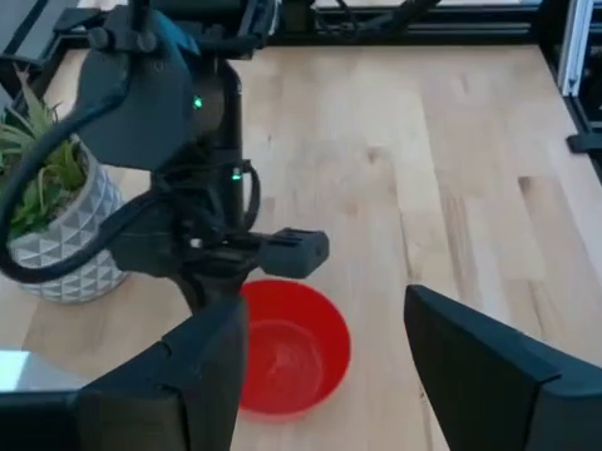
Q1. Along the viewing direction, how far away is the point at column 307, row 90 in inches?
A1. That's 22.2 inches.

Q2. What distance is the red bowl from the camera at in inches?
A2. I'd say 14.5 inches.

